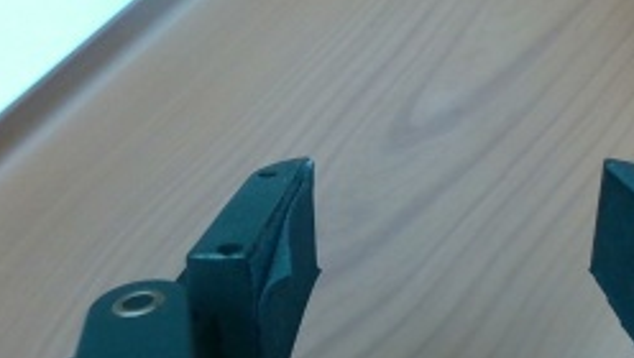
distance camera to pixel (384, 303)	174 mm
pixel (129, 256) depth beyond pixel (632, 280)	115 mm
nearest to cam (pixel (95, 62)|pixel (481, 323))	Pixel (481, 323)
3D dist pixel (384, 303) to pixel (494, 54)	103 mm
